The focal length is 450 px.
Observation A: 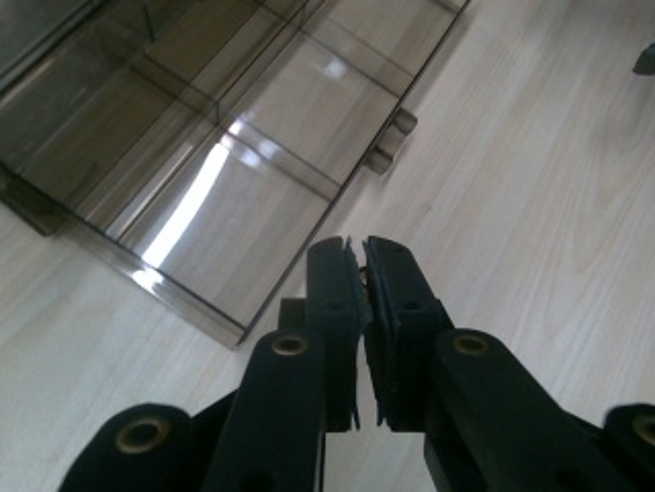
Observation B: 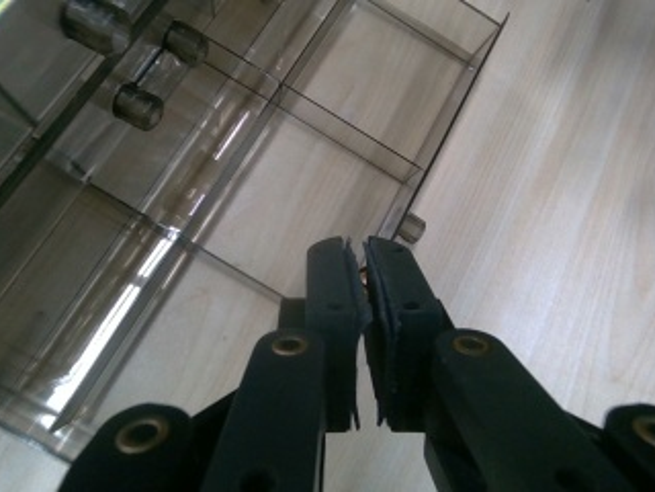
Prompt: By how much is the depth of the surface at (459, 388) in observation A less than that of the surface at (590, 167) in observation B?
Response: 15.2 cm

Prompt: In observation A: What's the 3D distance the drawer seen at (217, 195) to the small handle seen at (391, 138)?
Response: 8.3 cm

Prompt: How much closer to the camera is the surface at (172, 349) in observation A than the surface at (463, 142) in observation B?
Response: 3.0 cm

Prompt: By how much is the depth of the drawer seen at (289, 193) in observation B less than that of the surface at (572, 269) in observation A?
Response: 3.8 cm

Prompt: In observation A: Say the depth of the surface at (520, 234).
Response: 22.1 cm

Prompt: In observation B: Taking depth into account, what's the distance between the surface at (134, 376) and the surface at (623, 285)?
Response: 21.0 cm

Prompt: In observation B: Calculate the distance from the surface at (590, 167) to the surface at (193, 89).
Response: 18.5 cm

